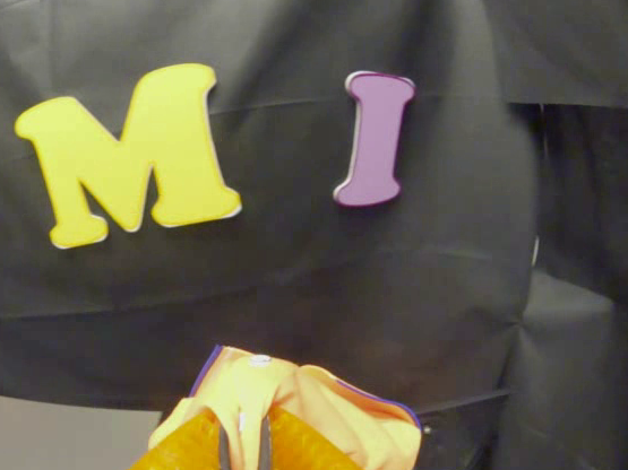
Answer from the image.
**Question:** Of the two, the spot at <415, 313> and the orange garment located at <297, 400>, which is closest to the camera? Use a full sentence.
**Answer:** Checking the spot at <415, 313> against the orange garment located at <297, 400>, the one with less depth is the orange garment located at <297, 400>.

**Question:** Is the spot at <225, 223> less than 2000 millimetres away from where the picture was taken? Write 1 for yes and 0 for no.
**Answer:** 1

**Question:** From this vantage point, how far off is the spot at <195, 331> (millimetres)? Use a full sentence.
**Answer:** The image puts the spot at <195, 331> at a depth of 691 millimetres.

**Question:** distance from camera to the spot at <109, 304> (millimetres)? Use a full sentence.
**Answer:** The z-distance from the camera to the spot at <109, 304> is 628 millimetres.

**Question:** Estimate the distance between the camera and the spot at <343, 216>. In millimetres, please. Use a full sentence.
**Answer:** From the viewpoint of this photo, the spot at <343, 216> is 681 millimetres away.

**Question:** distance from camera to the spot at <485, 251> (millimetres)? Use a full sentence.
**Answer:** Relative to the camera, the spot at <485, 251> sits at a depth of 744 millimetres.

